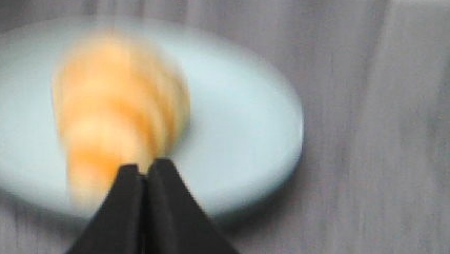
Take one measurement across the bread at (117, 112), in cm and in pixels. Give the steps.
Actual size: about 7.7 cm
Endpoints: (56, 125), (188, 97)
Apparent size = sqrt((188 - 56)^2 + (125 - 97)^2) = 135 px
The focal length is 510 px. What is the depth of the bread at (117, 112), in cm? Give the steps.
Distance from the camera = focal length * actual size / apparent size = 510 * 7.7 / 135 = 29.1 cm
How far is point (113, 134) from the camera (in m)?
0.254
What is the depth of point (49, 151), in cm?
28.7
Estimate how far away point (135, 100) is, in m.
0.270
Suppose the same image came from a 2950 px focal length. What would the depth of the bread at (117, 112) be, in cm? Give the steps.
Distance from the camera = focal length * actual size / apparent size = 2950 * 7.7 / 135 = 168.3 cm
